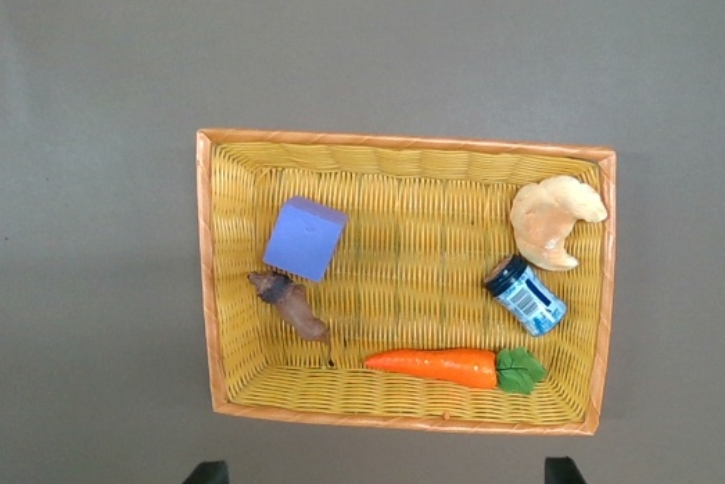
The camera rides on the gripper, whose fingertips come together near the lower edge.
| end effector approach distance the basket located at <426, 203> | 41.0 centimetres. |
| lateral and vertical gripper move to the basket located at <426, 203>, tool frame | Right by 1.6 centimetres, up by 8.4 centimetres. |
